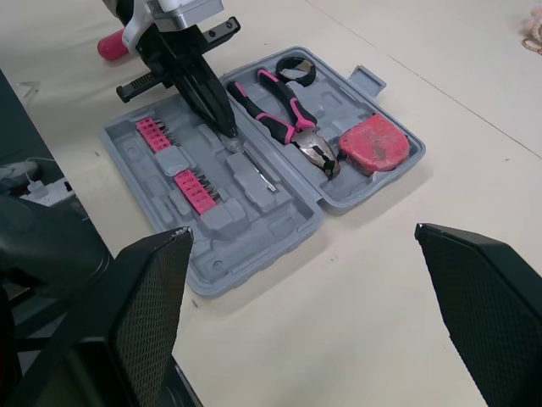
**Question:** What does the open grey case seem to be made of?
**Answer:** It seems to be made of hard moulded plastic.

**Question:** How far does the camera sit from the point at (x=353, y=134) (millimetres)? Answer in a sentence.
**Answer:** The point at (x=353, y=134) has a depth from the camera of 320 mm.

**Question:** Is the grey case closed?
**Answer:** No, the grey case is lying open.

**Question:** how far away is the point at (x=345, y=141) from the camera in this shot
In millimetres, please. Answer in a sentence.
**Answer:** The point at (x=345, y=141) has a depth from the camera of 316 mm.

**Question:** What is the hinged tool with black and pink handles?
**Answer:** A pair of pliers

